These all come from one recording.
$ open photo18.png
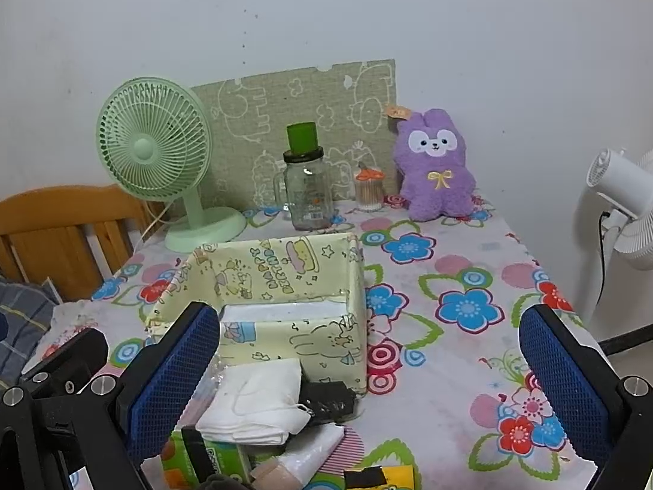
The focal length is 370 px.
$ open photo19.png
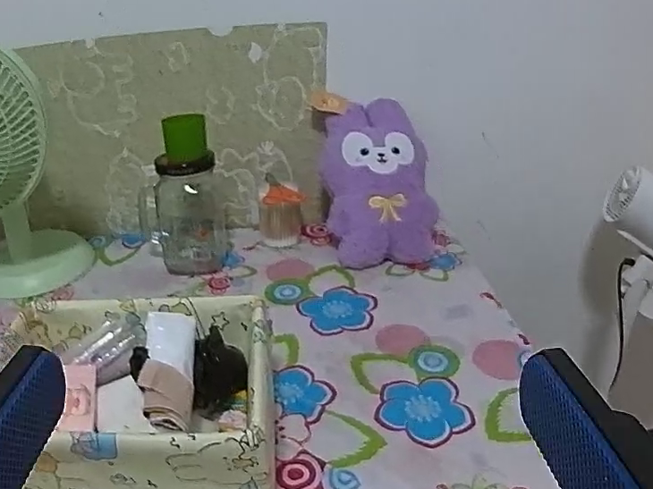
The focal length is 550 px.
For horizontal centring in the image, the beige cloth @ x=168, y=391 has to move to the right.
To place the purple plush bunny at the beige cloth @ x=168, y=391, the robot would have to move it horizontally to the left in the image.
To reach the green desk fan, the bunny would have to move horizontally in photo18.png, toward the left.
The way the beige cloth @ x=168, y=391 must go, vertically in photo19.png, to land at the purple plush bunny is up.
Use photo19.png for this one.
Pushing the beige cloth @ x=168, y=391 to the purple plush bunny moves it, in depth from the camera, farther
